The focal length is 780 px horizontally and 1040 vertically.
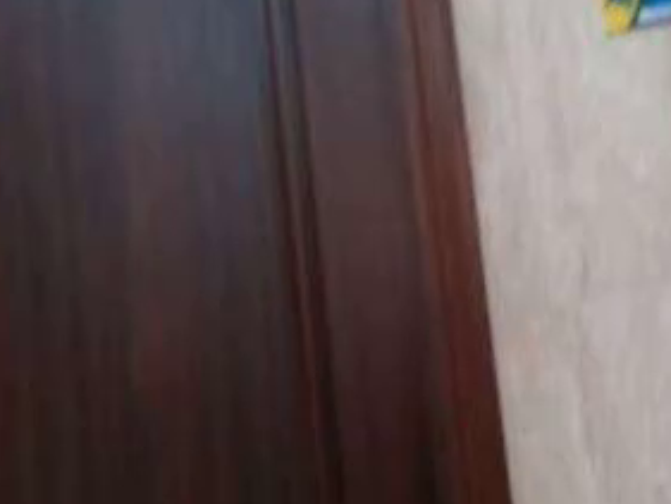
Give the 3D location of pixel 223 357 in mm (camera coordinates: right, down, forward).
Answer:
(-126, 92, 936)

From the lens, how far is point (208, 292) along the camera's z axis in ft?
3.112

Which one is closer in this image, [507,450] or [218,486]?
[507,450]

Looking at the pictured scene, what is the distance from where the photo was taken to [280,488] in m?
0.909

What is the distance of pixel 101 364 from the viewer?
957mm

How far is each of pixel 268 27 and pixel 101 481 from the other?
1.456ft

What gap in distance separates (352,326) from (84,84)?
38.9cm

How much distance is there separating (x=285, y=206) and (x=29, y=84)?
32.7 cm

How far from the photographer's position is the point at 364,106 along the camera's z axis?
3.103 ft

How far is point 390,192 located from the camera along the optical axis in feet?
3.040

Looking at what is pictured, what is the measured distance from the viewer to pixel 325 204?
937mm

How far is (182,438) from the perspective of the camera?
3.061 ft

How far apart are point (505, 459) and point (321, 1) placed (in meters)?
0.477

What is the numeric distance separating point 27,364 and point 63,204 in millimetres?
146

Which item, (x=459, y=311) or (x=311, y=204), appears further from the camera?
(x=311, y=204)

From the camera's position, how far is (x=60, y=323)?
97.1 centimetres

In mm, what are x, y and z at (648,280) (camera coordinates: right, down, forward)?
(322, 21, 761)

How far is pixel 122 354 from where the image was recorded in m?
0.955

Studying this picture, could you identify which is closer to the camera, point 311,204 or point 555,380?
point 555,380

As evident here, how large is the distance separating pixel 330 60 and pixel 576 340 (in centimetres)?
39.5

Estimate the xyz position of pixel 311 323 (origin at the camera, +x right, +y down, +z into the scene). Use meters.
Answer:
(-0.024, 0.063, 0.923)
